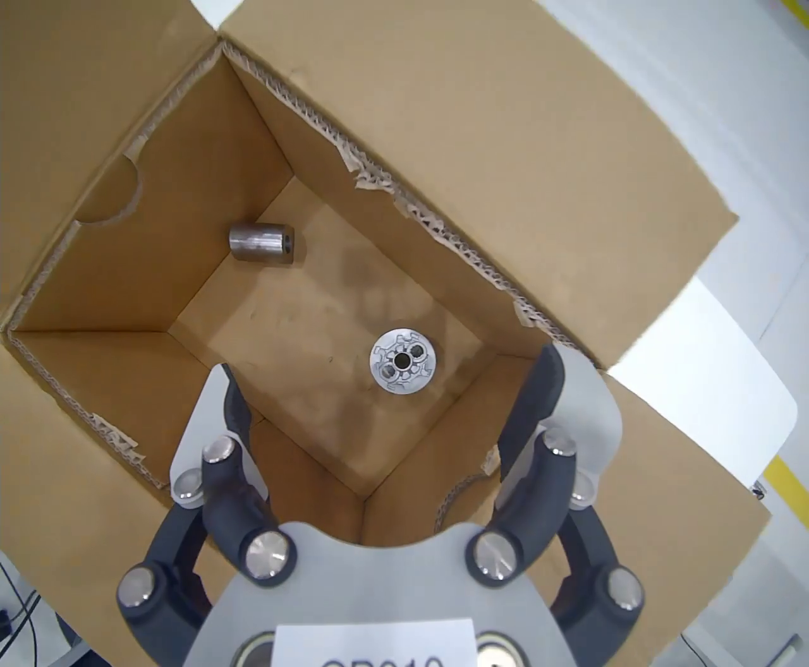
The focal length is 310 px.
Looking at the short metal cylinder @ (270, 244), how wide is it?
0.037 meters
Could you estimate how far the short metal cylinder @ (270, 244) is from the camera?
0.290 meters
I want to know how far the box is from the camera.
0.164 meters
How long is the short metal cylinder @ (270, 244)?
0.060 meters
